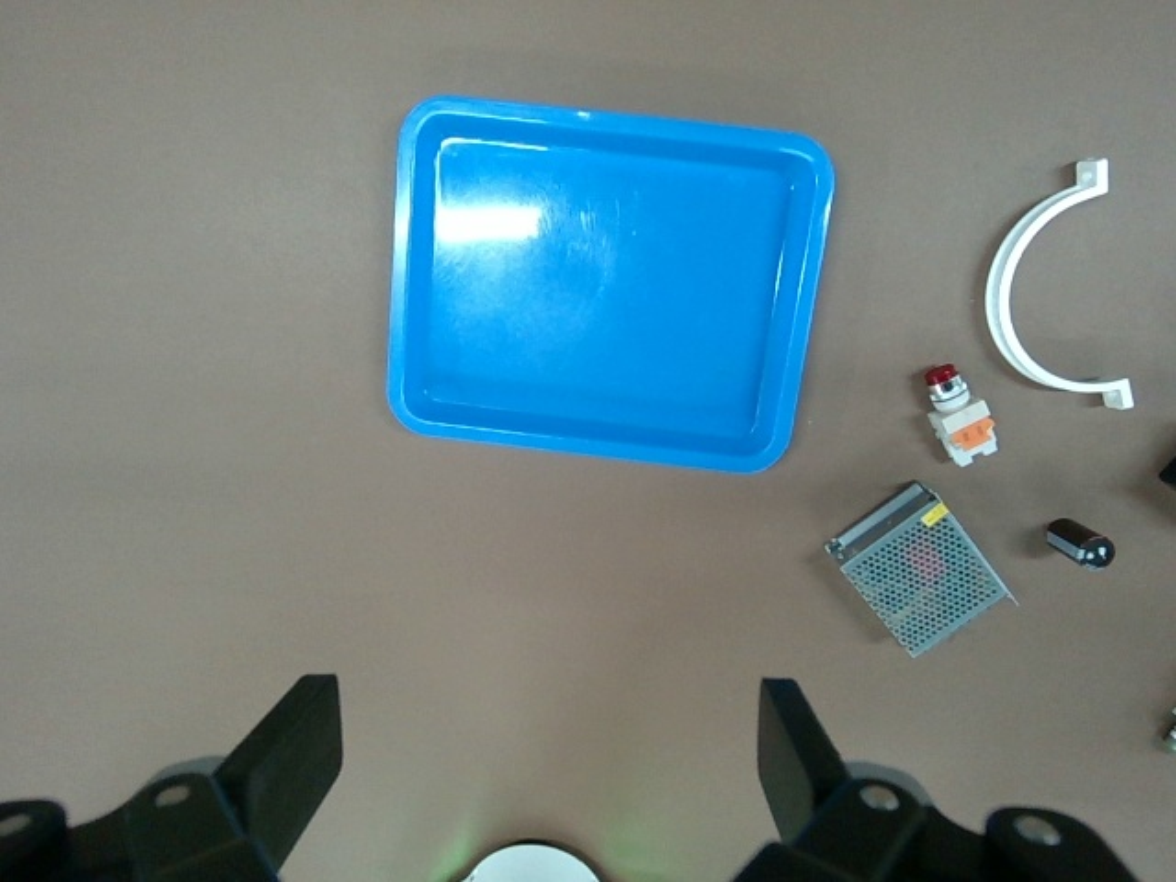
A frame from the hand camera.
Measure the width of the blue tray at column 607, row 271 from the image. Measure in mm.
Approximately 332 millimetres.
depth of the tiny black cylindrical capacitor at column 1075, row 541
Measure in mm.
Approximately 587 millimetres.
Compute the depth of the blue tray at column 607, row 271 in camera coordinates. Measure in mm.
Approximately 583 millimetres.
